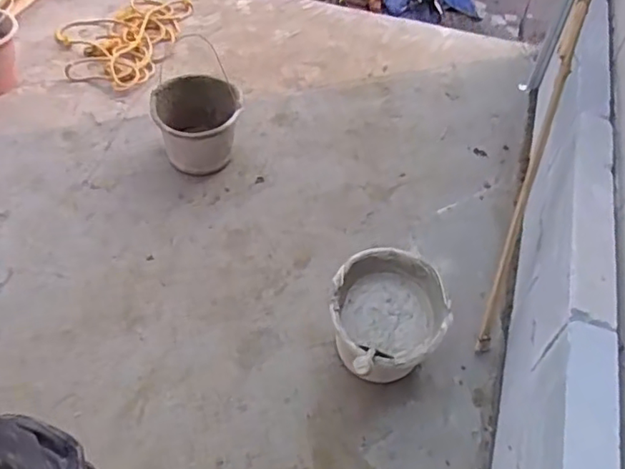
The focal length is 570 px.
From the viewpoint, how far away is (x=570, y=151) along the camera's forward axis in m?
1.38

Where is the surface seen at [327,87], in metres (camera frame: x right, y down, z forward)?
(0.056, -0.539, 2.103)

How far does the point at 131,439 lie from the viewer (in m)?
1.20

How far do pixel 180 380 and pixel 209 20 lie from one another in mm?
1629

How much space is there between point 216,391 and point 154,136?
0.95 metres

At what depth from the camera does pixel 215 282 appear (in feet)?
4.85

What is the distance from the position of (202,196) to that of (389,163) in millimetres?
599

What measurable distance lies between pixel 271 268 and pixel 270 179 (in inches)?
14.03

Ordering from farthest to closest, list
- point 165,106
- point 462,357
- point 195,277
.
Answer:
point 165,106
point 195,277
point 462,357

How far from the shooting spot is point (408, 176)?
1796 mm

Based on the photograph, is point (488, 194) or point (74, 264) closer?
point (74, 264)

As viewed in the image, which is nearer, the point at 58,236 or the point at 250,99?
the point at 58,236

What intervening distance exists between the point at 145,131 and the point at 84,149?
0.20 metres

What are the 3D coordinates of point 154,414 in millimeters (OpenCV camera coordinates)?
(-343, 389, 1241)

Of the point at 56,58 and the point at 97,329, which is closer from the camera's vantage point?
the point at 97,329

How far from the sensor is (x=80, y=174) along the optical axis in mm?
1749

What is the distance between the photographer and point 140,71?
2.04 m

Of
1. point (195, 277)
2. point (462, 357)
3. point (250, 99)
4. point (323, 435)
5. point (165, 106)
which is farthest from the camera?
point (250, 99)

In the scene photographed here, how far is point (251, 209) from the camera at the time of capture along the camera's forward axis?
166.2cm

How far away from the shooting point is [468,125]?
6.564ft

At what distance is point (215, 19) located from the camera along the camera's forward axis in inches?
92.37

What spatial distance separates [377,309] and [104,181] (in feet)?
3.04

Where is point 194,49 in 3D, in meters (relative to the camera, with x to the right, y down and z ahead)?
(-0.441, -0.689, 2.137)
